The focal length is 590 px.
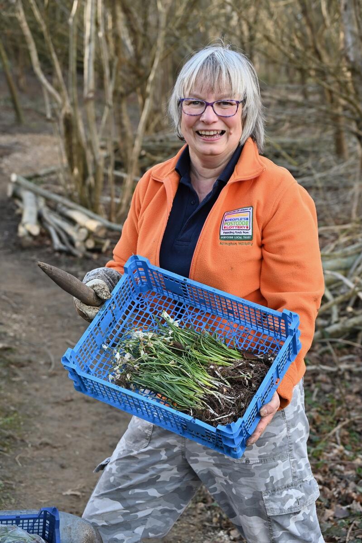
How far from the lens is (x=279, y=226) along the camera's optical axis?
209 centimetres

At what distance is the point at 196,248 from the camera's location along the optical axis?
2.20 m

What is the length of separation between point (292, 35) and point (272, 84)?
5.52ft

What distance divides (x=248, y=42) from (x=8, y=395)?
496 cm

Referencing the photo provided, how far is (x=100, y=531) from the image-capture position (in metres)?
2.42

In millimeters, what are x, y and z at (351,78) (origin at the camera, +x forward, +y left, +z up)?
(6668, -1935, 2195)

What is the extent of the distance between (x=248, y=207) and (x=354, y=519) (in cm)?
201

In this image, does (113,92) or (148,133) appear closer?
(113,92)

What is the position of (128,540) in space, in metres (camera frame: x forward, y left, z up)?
(2.44, 0.22, -1.12)

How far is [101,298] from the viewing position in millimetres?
2248

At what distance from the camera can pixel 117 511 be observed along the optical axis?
2.41m

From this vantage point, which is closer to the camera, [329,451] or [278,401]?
[278,401]

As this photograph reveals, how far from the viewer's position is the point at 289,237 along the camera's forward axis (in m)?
2.07

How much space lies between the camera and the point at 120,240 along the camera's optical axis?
271 centimetres

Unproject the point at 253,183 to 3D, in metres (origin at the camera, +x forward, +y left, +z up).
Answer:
(2.16, -0.27, 0.32)

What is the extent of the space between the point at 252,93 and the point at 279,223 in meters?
0.54

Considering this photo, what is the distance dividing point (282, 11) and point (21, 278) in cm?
878

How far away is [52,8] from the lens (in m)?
17.5

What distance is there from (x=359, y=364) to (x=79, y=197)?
522 cm

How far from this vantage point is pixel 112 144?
827 centimetres

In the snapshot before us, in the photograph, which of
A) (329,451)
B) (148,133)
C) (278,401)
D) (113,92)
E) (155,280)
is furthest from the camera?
(148,133)

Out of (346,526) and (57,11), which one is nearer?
(346,526)

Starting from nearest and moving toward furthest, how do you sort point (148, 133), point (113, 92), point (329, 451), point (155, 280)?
point (155, 280) < point (329, 451) < point (113, 92) < point (148, 133)
